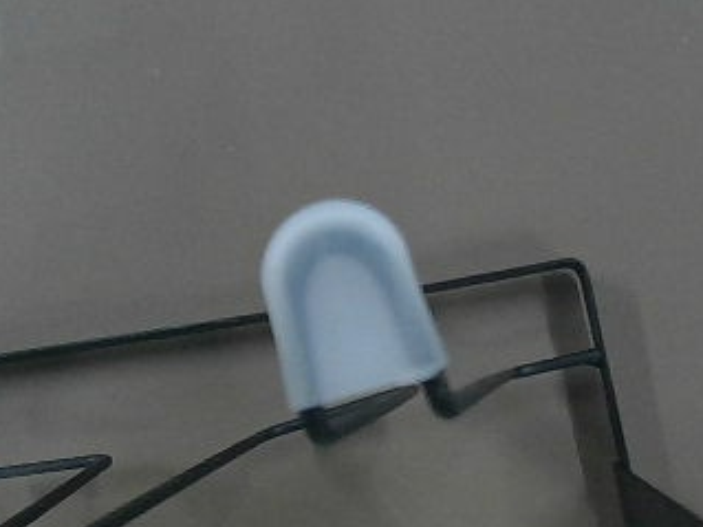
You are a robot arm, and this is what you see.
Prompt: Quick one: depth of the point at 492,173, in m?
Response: Around 0.289m.

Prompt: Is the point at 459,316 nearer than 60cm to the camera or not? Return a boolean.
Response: True

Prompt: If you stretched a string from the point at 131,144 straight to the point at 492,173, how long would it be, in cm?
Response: Around 10.5cm.

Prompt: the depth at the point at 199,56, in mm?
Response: Around 305mm.

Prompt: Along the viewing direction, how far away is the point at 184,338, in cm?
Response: Around 29.4cm.

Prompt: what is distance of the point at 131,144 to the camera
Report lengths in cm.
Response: Around 30.4cm.

